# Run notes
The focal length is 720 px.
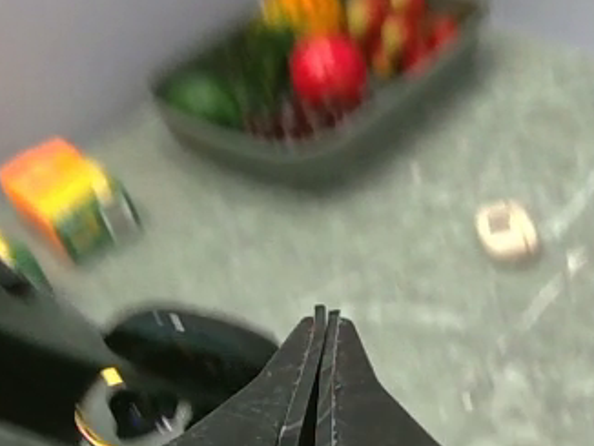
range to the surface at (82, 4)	30.7 inches
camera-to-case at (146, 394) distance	7.6 inches
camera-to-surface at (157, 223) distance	27.0 inches
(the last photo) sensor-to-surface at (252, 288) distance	23.6 inches
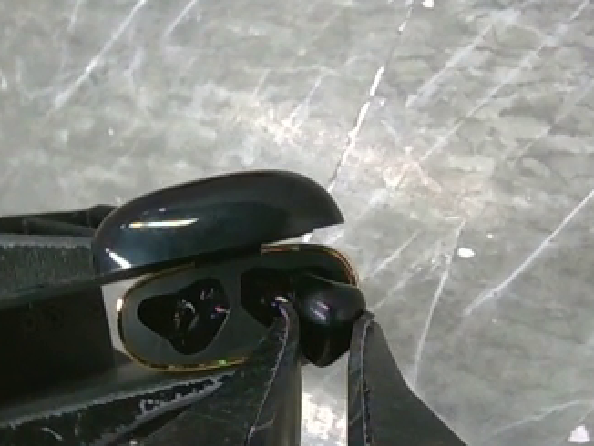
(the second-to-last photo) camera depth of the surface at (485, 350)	20.2 inches
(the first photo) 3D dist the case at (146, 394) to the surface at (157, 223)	19.8 inches
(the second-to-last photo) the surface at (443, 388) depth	19.5 inches
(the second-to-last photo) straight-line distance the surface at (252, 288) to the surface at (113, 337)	16.0 inches
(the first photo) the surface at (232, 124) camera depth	28.6 inches
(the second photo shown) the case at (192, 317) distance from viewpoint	6.3 inches
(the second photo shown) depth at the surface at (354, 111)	16.0 inches
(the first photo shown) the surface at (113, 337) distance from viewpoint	7.7 inches
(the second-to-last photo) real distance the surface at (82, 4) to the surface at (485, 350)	21.8 inches
